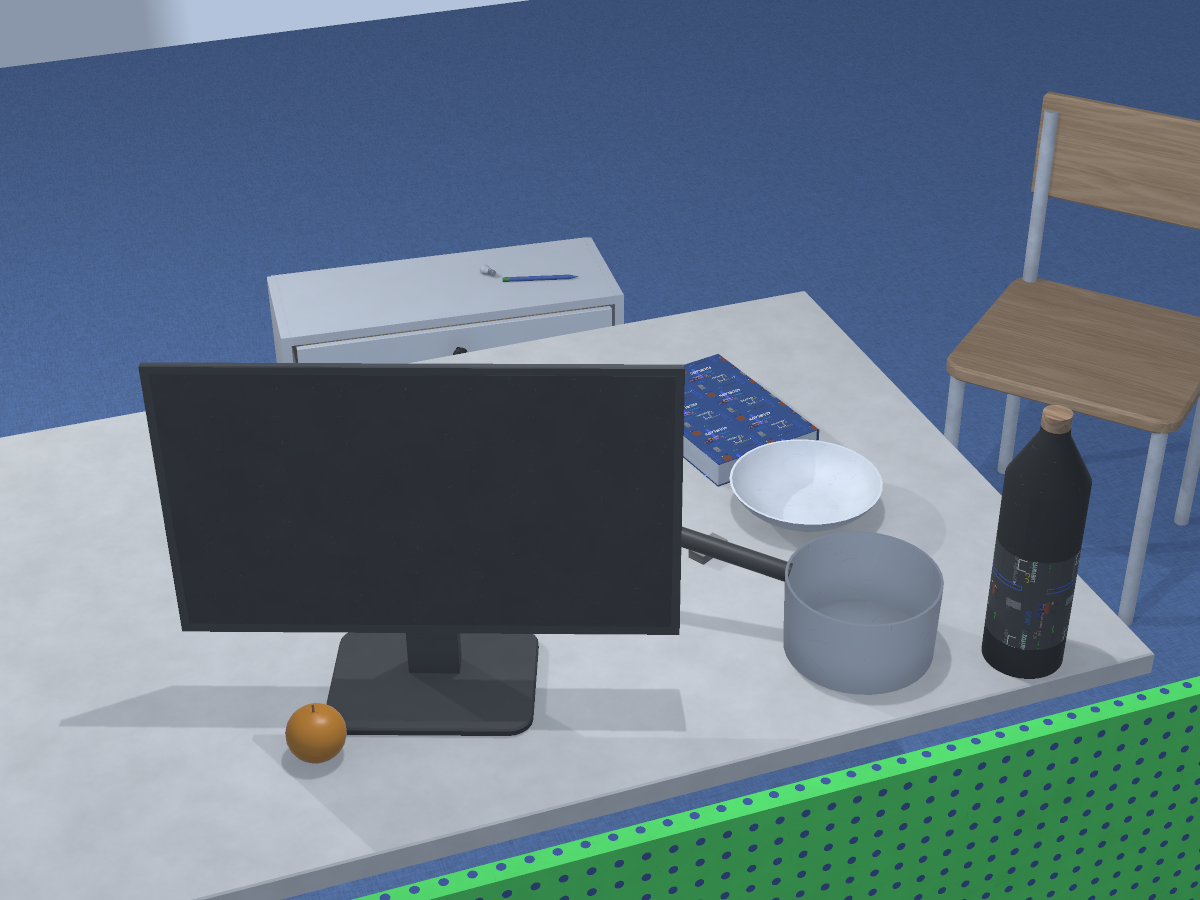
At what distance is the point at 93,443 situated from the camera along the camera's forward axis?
240.4 centimetres

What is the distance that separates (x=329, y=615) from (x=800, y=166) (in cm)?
357.4

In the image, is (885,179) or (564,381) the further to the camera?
(885,179)

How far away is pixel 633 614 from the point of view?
193.3 cm

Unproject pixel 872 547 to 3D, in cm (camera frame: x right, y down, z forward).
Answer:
(30.5, 10.9, 206.8)

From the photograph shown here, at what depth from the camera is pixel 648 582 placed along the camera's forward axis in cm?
191.0

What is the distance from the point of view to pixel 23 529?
7.359ft

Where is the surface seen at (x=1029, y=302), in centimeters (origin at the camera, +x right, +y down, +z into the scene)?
(84.1, -28.9, 362.3)

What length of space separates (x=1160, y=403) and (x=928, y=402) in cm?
92.3

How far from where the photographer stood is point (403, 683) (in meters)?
1.981

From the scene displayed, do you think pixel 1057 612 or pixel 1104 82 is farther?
pixel 1104 82

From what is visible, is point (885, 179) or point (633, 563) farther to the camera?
point (885, 179)

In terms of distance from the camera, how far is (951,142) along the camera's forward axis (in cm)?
540.4

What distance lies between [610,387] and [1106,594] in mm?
2079

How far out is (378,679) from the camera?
6.519ft

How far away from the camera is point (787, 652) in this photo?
202.3cm

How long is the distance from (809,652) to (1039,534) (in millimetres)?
274
